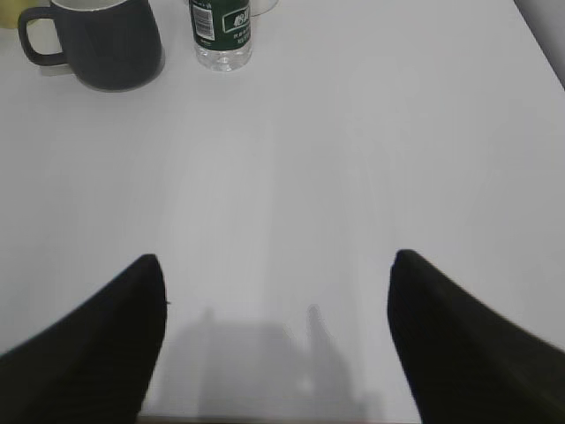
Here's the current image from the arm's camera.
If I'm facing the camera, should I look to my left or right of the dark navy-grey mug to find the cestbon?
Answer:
left
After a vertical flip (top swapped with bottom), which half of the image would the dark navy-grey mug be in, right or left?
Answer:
left
